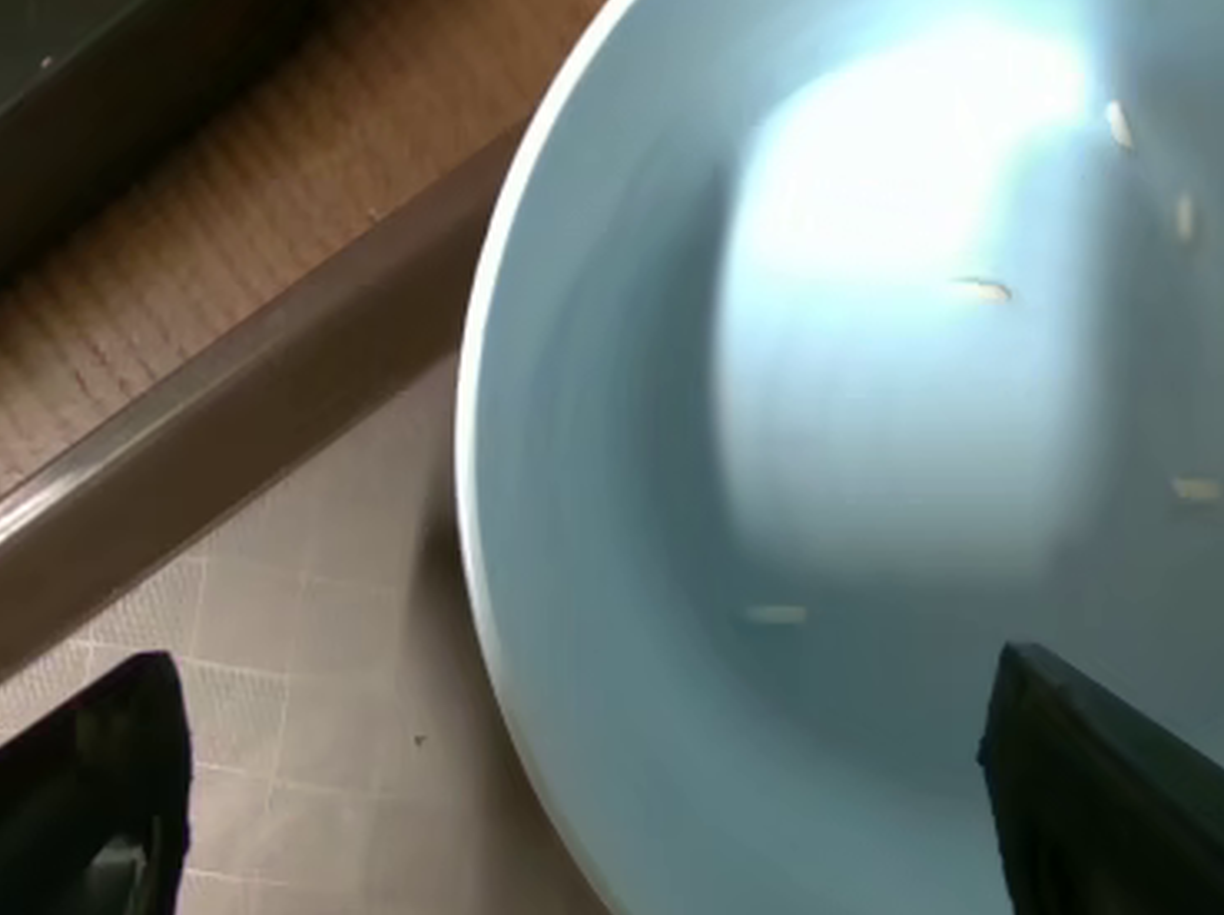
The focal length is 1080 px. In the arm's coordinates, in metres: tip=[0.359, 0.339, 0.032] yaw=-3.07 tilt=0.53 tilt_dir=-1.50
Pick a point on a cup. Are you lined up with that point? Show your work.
Cup: at (1039, 353)
Where the gripper would land: (594, 741)
Gap right in the picture: about 0.053 m
Gap up in the picture: about 0.037 m
Picture right, in the arm's axes = (cos(yaw), sin(yaw)) = (cos(-3.07), sin(-3.07)) = (-0.997, -0.072)
Picture up, in the arm's axes = (-sin(yaw), cos(yaw)) = (0.072, -0.997)
Move = gap right * picture right + gap up * picture up = 0.053 * (-0.997, -0.072) + 0.037 * (0.072, -0.997) = (-0.050, -0.041) m
New position = tip + move = (0.359, 0.339) + (-0.050, -0.041) = (0.309, 0.298) m
Length of the move = sqrt((-0.050)^2 + (-0.041)^2) = 0.065 m
Lined up (within 0.02 m)? 0.065 >= 0.02, so no
